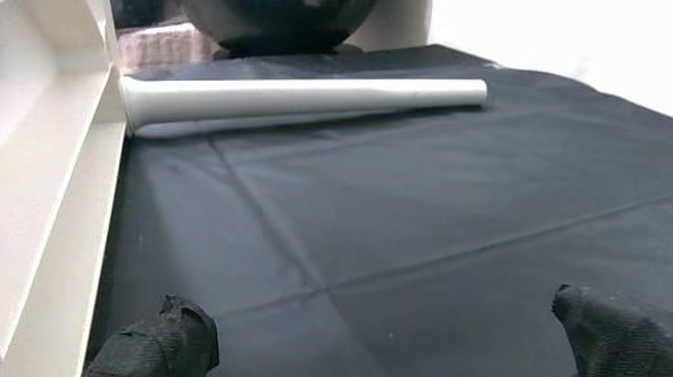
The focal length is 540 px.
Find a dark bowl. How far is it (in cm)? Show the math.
Location: (310, 21)
Opposite edges: (185, 12), (361, 24)
Size in pixels = √((361 - 185)² + (24 - 12)²) = 176 px
Real size ≈ 29.9 cm
Distance = focal length × real size / size in pixels = 540 × 29.9 / 176 = 91.7 cm
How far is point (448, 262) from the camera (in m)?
0.350
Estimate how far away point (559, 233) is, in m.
0.386
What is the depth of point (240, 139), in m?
0.544
